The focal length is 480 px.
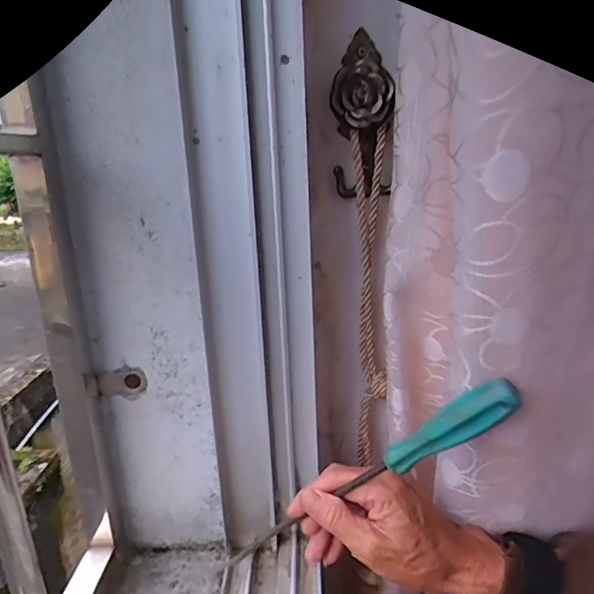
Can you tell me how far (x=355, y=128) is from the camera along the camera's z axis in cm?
38.7

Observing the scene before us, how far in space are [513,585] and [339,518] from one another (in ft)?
0.42

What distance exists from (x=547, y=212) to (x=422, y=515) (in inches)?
8.65

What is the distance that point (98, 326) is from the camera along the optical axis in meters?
0.41

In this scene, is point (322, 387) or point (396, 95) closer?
point (396, 95)

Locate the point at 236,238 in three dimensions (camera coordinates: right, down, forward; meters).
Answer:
(-0.046, -0.044, 0.366)

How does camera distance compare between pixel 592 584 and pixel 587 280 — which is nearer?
pixel 587 280

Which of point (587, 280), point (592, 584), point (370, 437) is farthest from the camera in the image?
point (370, 437)

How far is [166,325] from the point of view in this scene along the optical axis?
1.356ft

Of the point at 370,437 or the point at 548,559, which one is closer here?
the point at 548,559

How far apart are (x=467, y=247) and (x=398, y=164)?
0.13 m

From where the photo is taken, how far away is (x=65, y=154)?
0.37 metres

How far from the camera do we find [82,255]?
0.40 meters

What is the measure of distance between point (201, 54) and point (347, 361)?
30.5 cm

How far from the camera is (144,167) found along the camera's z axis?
376mm

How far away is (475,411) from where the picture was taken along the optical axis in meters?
0.28

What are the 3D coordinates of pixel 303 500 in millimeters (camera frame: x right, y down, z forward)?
(5, 148, 354)

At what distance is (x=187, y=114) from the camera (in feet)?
1.12

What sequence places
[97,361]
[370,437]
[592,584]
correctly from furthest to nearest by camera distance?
[370,437], [97,361], [592,584]

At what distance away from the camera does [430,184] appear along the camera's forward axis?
0.36 meters

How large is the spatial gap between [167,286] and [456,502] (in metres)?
0.29

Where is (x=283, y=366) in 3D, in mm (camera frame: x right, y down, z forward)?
(-11, 57, 395)

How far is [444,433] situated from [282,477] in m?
0.19
